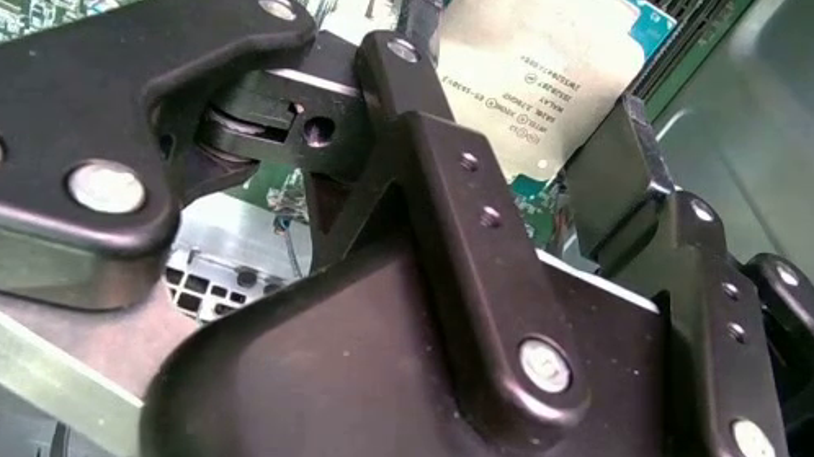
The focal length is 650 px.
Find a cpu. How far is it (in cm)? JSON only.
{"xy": [554, 41], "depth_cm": 12.7}
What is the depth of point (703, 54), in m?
0.25
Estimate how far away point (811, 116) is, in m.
0.20
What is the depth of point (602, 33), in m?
0.13
